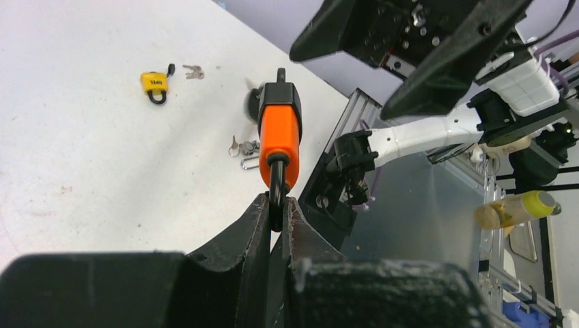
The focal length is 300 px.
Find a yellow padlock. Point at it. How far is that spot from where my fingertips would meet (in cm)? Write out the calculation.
Where the fingertips would meet: pixel (277, 201), depth: about 14.9 cm
Yellow padlock: pixel (153, 80), depth: about 58.9 cm
Forward = object depth - fingertip depth = 58.9 - 14.9 = 44.0 cm
Right of the fingertips: about -26.3 cm
Down from the fingertips: about -19.2 cm
Total distance = sqrt(forward^2 + right^2 + down^2) = sqrt(44.0^2 + (-26.3)^2 + (-19.2)^2) = 54.7 cm
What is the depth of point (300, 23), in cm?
77.9
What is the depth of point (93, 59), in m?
0.586
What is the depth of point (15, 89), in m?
0.508
